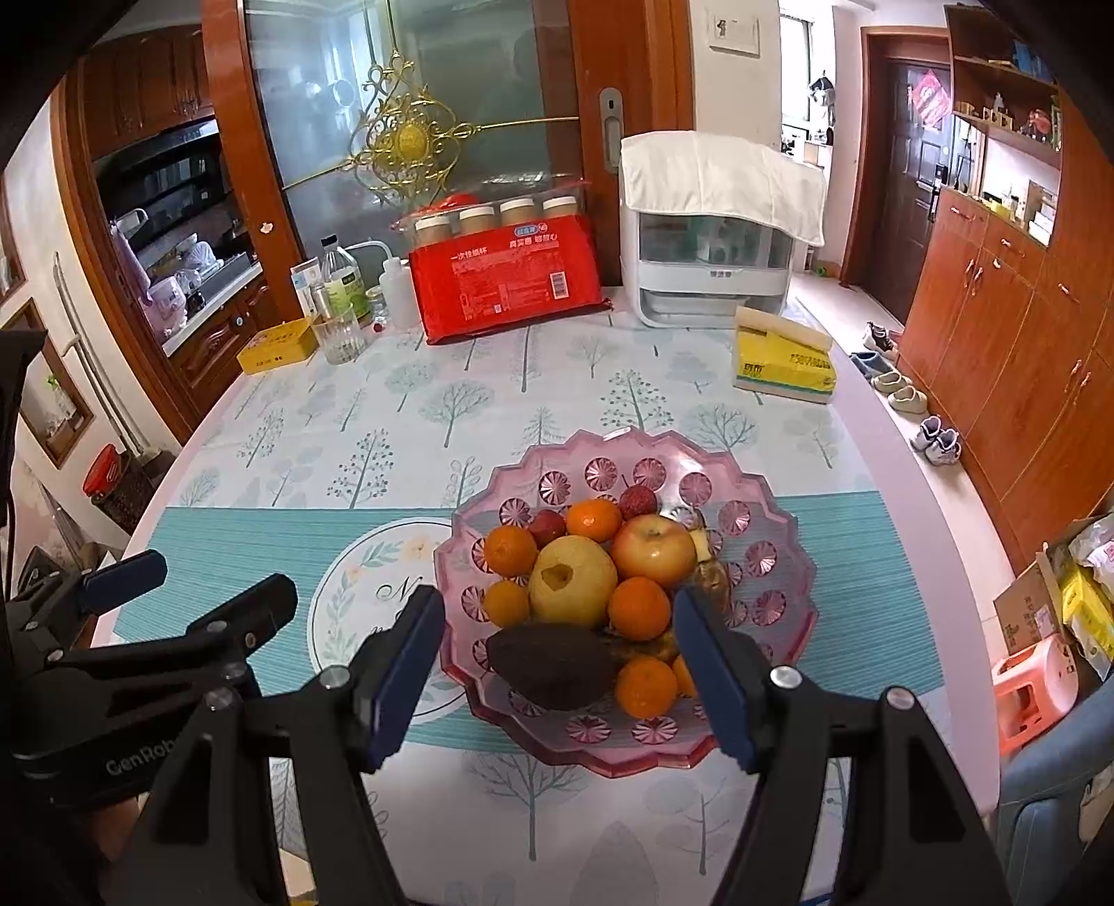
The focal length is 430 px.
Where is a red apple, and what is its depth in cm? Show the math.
Location: (652, 546)
Opposite edges: (612, 541), (696, 557)
Span in pixels = √((696 - 612)² + (557 - 541)²) = 86 px
Real span ≈ 6.5 cm
Distance = focal length × real span / span in pixels = 430 × 6.5 / 86 = 32.5 cm
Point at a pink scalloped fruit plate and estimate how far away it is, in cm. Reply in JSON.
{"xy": [702, 488], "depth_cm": 35.1}
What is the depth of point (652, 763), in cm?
19.6
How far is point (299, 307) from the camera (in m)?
0.772
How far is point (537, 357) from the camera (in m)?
0.584
